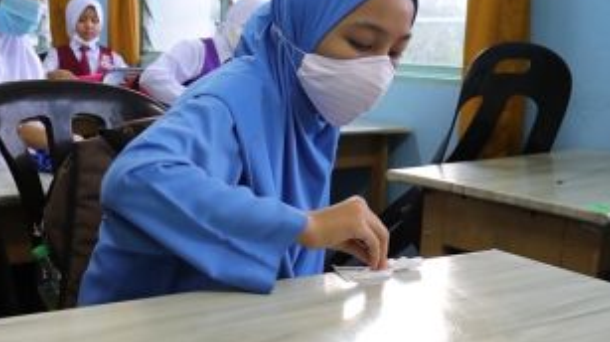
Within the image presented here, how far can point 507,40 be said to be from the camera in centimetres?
274

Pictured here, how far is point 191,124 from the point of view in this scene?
1020mm

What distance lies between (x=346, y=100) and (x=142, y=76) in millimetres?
2438

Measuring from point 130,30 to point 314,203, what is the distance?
391cm

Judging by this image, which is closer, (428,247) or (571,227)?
(571,227)

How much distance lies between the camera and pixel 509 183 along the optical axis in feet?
6.23

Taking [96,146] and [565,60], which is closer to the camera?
[96,146]

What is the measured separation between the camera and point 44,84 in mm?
1515

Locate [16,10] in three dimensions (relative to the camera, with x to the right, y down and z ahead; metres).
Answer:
(-0.82, -0.46, 2.08)

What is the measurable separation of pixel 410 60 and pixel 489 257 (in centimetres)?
222

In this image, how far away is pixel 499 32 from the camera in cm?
274

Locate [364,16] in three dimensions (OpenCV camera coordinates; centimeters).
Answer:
(8, -22, 110)

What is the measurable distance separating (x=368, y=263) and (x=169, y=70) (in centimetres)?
247

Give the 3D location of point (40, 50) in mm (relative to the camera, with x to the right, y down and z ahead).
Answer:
(-2077, -946, 5754)

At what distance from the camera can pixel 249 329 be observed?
0.80m

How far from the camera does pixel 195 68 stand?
134 inches

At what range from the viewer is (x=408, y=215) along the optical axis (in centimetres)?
221

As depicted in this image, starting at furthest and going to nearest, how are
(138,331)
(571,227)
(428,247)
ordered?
1. (428,247)
2. (571,227)
3. (138,331)

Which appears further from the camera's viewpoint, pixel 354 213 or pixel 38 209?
pixel 38 209

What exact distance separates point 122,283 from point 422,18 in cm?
243

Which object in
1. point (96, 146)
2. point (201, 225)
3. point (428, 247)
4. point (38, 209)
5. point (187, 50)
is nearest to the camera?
point (201, 225)

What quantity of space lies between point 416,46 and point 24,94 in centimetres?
208

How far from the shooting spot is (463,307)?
0.92m
